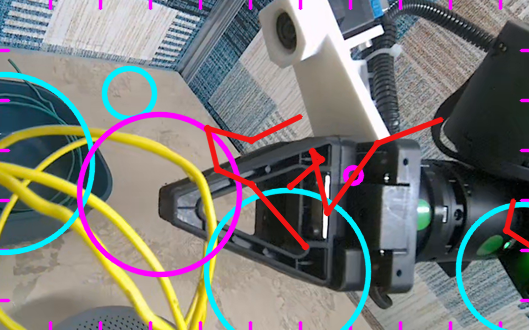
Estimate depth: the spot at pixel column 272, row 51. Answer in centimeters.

24.4

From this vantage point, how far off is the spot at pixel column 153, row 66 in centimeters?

87.2

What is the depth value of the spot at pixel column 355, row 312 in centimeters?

75.2

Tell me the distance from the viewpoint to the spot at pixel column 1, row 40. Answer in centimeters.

57.6

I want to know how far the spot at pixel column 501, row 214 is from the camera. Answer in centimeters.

26.0

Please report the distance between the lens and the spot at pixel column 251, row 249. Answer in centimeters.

20.4

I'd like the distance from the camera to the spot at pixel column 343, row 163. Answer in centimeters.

21.0

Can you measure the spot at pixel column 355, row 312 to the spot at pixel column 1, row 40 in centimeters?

70.7

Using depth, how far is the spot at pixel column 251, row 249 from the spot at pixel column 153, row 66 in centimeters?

74.5

